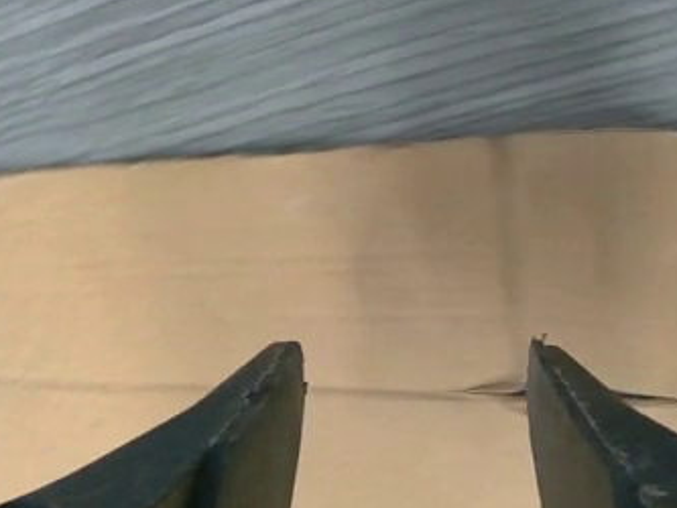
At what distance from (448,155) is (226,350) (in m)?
0.08

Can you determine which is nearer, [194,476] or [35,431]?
[194,476]

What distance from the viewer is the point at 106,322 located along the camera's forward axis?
215 mm

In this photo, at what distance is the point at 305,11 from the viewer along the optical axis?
0.567ft

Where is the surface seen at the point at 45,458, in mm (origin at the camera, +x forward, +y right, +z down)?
(236, -83, 58)

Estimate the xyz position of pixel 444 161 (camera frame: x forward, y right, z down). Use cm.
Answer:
(17.1, 2.3, -2.0)

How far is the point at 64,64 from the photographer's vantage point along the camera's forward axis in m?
0.20

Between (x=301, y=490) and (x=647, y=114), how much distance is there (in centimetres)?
12.6

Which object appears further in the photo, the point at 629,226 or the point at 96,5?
the point at 96,5

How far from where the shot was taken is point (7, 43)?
20.3 cm

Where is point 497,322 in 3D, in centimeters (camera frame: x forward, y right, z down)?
(17.6, 3.6, 1.5)

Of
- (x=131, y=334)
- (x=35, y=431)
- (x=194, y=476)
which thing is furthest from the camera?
(x=35, y=431)

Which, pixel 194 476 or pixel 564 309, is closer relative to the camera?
pixel 194 476

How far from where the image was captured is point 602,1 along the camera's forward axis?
0.15m

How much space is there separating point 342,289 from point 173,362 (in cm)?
5.3

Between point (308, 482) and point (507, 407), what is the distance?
0.06 m

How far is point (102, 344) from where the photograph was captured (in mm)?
217

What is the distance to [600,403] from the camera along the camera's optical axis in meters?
0.10

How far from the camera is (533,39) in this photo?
0.516 ft

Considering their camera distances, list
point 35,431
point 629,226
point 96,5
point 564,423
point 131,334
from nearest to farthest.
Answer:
point 564,423, point 629,226, point 96,5, point 131,334, point 35,431

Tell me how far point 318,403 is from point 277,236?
4.3cm

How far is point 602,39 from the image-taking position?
15.2 centimetres

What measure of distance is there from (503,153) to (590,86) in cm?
2.2
